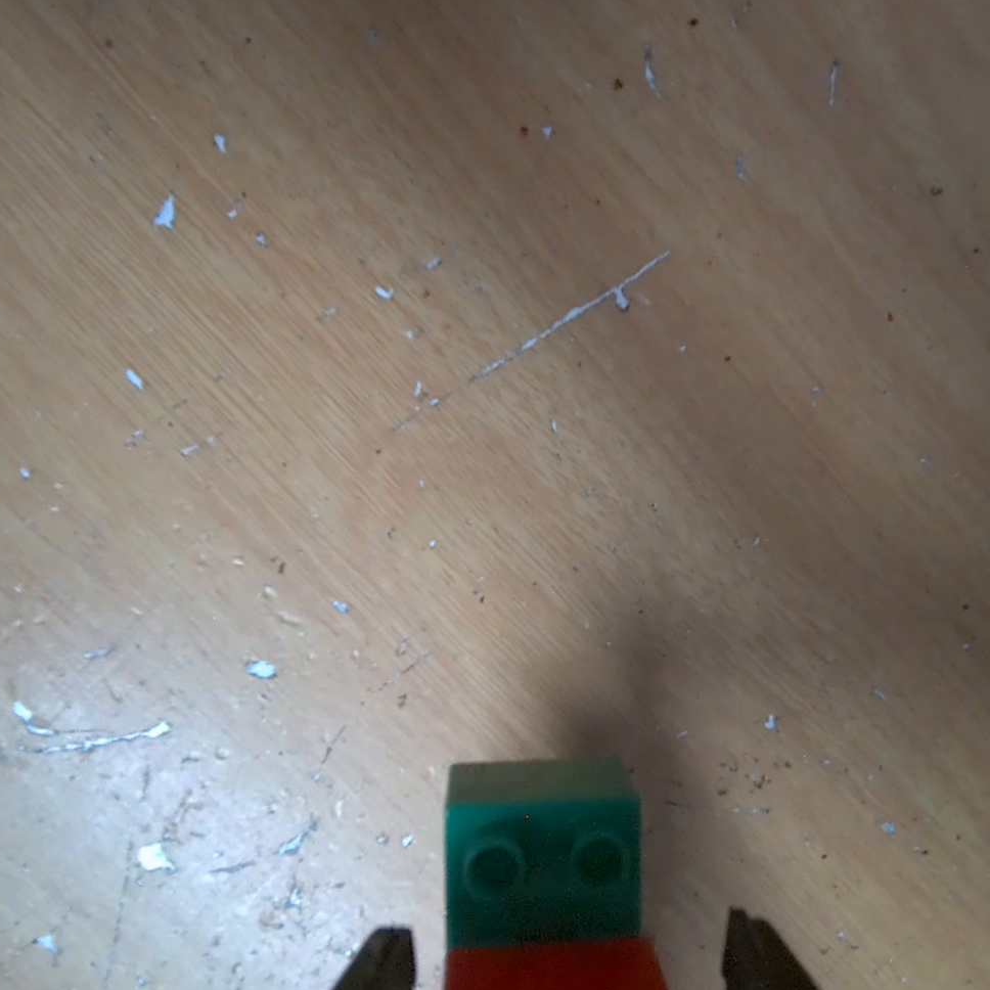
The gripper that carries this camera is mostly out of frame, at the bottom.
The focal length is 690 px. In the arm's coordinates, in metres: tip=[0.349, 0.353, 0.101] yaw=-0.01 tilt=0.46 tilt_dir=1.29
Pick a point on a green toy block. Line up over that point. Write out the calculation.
Green toy block: pixel (543, 821)
Where the gripper would land: (550, 965)
Error right in the image ~ 0.000 m
Error up in the image ~ 0.018 m
Image right, in the arm's axes = (cos(yaw), sin(yaw)) = (cos(-0.01), sin(-0.01)) = (1.000, -0.010)
Image up, in the arm's axes = (-sin(yaw), cos(yaw)) = (0.010, 1.000)
Move = error right * image right + error up * image up = 0.000 * (1.000, -0.010) + 0.018 * (0.010, 1.000) = (0.000, 0.018) m
Goal = tip + move = (0.349, 0.353) + (0.000, 0.018) = (0.349, 0.371) m
Length of the move = sqrt(0.000**2 + 0.018**2) = 0.018 m
Lined up before the move (within 0.02 m)? 0.018 < 0.02, so yes
